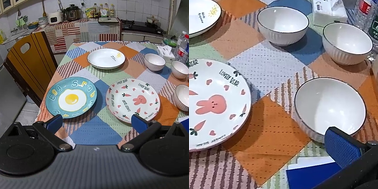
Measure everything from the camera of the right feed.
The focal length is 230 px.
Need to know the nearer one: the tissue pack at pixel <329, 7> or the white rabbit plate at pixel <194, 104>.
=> the white rabbit plate
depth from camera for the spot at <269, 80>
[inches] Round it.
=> ~18 inches
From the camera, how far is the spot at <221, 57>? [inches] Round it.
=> ~19 inches
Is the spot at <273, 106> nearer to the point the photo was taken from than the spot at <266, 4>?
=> yes
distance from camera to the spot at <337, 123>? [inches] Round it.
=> ~15 inches
